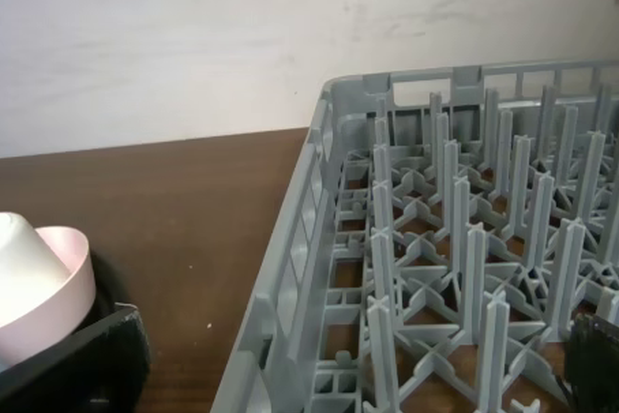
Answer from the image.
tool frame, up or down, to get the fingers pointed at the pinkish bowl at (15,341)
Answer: The gripper should go down.
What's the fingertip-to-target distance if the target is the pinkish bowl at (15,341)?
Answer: Something like 0.317 metres.
